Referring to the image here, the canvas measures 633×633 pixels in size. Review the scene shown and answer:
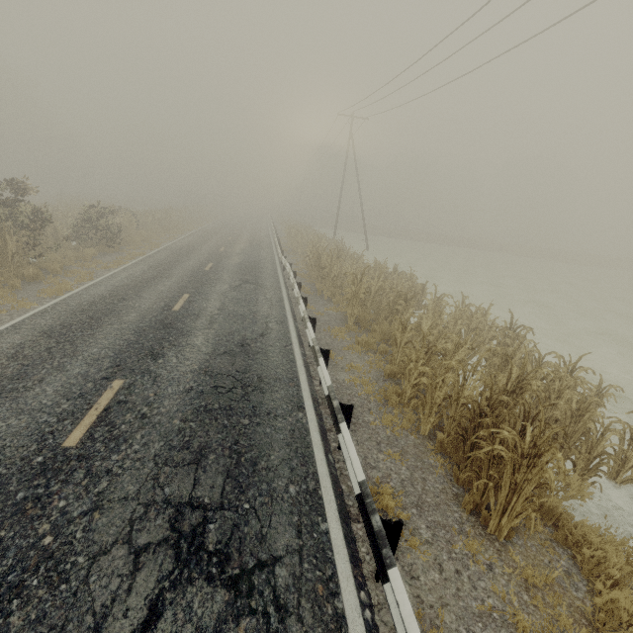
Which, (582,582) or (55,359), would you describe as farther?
(55,359)

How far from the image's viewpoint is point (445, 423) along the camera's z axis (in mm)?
5848

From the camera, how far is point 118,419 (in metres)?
5.11

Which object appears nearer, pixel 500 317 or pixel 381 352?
pixel 381 352

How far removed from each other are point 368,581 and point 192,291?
10623 mm

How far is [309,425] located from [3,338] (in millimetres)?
7357

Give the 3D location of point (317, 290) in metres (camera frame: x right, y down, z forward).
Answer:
(0.07, -1.19, 14.33)

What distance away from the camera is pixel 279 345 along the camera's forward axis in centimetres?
861

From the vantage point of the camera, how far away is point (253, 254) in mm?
21109

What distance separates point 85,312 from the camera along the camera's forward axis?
9094 millimetres

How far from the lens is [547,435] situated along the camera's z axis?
3.72 m

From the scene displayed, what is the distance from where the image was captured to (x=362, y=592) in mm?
3361

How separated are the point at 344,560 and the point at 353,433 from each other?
2.39 m

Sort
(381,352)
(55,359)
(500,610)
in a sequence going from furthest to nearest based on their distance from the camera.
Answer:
1. (381,352)
2. (55,359)
3. (500,610)

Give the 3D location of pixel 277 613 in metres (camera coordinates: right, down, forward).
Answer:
(-0.37, 2.84, 3.03)

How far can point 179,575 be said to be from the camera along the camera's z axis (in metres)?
3.20

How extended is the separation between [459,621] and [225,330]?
24.5 feet

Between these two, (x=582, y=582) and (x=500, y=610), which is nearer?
(x=500, y=610)

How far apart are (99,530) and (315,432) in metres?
3.16

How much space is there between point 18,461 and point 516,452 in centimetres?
667

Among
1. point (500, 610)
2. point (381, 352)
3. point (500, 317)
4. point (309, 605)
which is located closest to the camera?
point (309, 605)
